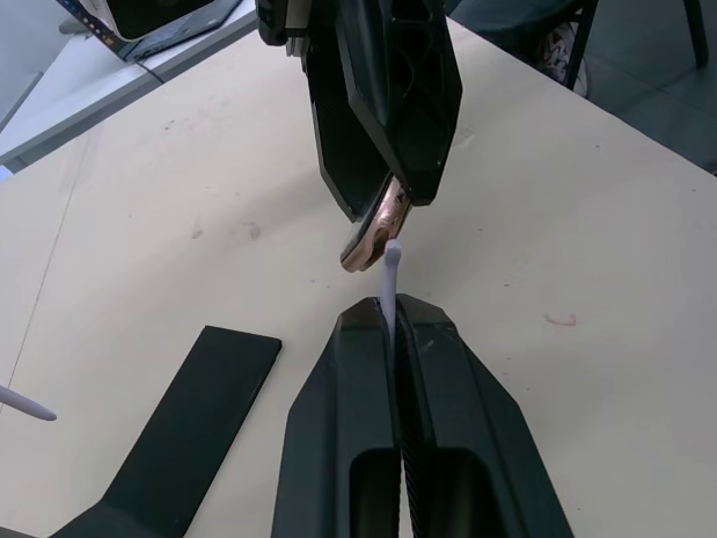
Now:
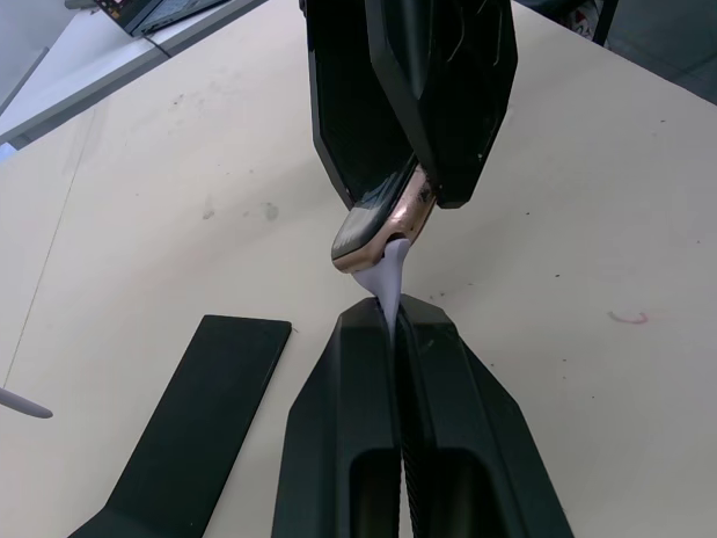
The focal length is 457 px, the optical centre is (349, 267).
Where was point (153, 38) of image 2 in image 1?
[145, 64]
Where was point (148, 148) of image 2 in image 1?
[141, 172]
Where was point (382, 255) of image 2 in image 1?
moved
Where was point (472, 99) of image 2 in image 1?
moved
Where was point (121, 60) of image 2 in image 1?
[114, 85]
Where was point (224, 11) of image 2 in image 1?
[213, 37]
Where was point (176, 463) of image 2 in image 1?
[166, 461]
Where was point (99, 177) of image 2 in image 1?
[93, 200]
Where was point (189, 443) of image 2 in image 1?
[177, 443]
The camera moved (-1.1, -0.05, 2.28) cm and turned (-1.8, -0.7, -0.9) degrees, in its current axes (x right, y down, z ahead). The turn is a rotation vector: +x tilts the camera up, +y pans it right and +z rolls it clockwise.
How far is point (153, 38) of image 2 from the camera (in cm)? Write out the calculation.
Same point in image 1: (145, 64)
Lens distortion: small
Without the rotation = (145, 64) rotated by (1.8, 0.7, 0.9) degrees = (152, 45)
Parallax in y = 45 − 38 = 7 px, too small to triangulate
Estimated depth ≈ 79.8 cm
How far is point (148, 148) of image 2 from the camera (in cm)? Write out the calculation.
Same point in image 1: (141, 172)
Lens distortion: small
Without the rotation = (141, 172) rotated by (1.8, 0.7, 0.9) degrees = (148, 154)
Parallax in y = 154 − 148 = 6 px, too small to triangulate
Estimated depth ≈ 43.7 cm
